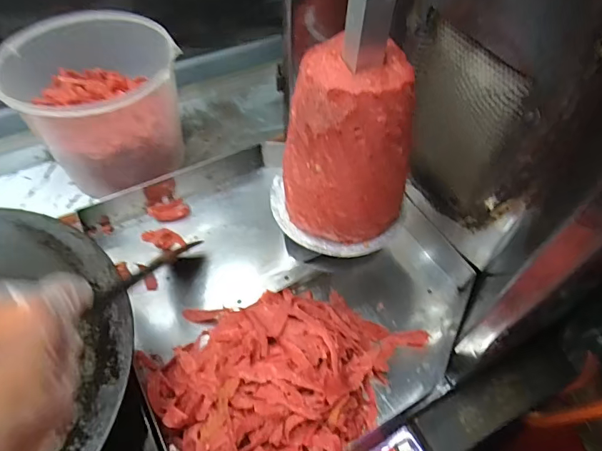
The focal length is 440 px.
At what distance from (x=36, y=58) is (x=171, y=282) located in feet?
1.17

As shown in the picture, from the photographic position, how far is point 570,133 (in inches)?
12.83

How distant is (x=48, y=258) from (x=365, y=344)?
345 mm

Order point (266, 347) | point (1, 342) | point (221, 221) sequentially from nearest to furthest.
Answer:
1. point (1, 342)
2. point (266, 347)
3. point (221, 221)

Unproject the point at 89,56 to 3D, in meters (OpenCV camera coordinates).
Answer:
(-0.308, -0.247, 0.655)

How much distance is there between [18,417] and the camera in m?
0.18

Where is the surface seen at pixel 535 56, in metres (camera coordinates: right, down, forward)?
(0.178, -0.128, 0.323)

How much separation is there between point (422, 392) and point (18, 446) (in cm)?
39.5

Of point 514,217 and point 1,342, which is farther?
point 514,217

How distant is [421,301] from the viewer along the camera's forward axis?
0.55 metres

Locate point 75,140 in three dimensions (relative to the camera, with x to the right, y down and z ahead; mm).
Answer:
(-302, -115, 602)

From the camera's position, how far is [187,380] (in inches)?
17.34

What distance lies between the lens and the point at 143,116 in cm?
60.6

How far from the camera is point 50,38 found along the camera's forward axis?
1.997ft

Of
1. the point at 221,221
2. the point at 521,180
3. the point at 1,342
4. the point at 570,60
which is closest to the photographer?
the point at 1,342

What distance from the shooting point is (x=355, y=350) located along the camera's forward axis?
0.47m

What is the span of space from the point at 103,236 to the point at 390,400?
0.41 meters

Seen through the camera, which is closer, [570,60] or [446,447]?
[570,60]

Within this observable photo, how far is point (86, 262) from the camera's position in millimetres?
437

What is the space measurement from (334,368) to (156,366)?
197mm

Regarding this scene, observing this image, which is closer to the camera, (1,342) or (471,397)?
(1,342)

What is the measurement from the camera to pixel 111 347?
15.60 inches

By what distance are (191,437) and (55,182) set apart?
0.47 meters
